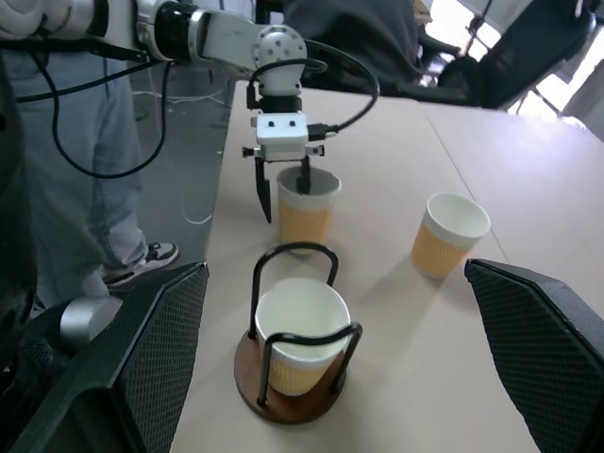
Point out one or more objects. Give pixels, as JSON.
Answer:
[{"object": "wire cup holder", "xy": [288, 389]}]

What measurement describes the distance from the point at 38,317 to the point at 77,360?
486 mm

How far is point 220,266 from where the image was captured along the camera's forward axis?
0.430 m

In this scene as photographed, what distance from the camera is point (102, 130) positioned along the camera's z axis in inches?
29.45

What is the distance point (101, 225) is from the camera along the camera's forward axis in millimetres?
952

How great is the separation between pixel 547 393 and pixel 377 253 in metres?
0.409

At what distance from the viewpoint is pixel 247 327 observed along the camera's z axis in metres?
0.379

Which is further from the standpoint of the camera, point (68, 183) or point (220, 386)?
point (68, 183)

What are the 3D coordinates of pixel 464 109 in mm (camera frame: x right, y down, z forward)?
(372, -260, 817)

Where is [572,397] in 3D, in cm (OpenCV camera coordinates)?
(4.9, 3.0, 6.5)

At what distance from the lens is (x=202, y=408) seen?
0.317 m

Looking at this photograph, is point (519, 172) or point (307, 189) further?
point (519, 172)

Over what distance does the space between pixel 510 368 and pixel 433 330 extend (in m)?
0.345

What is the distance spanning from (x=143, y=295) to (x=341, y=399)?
1.004 ft

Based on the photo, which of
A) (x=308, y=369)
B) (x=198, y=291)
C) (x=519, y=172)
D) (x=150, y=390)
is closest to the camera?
(x=150, y=390)

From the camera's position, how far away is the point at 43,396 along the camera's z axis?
0.365 meters

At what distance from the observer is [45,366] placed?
378 mm

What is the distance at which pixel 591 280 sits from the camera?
48.6cm
